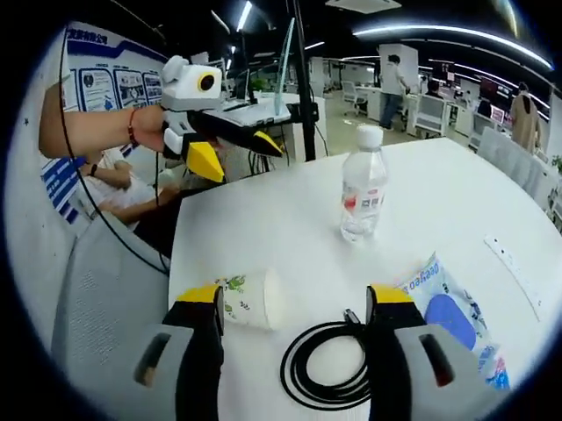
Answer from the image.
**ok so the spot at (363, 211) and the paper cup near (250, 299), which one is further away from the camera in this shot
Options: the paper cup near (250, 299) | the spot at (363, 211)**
the spot at (363, 211)

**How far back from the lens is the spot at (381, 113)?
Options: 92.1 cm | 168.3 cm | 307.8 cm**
307.8 cm

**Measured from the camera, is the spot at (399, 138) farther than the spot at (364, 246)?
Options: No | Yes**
Yes

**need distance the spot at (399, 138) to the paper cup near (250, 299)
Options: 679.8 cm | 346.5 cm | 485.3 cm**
346.5 cm

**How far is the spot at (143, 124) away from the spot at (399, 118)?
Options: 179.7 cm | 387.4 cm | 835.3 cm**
387.4 cm

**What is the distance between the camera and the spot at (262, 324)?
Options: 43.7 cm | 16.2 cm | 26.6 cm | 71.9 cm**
16.2 cm

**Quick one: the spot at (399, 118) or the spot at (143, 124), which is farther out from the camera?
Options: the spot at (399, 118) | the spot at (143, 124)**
the spot at (399, 118)

